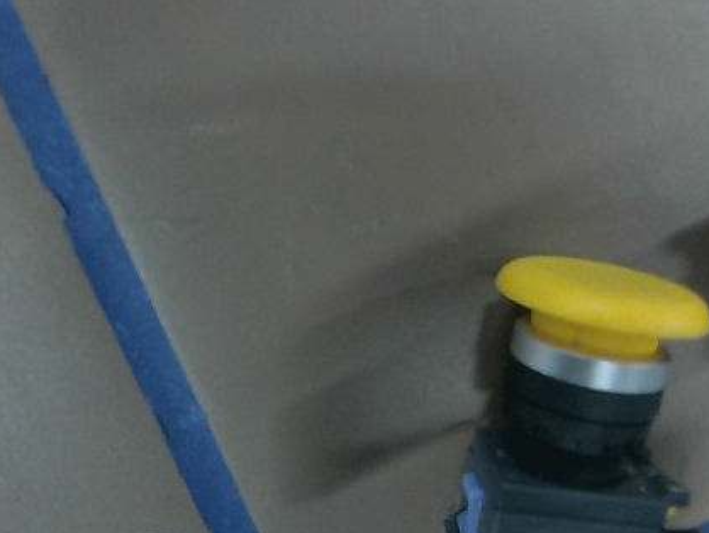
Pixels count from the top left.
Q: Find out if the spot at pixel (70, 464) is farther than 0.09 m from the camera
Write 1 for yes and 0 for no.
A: 1
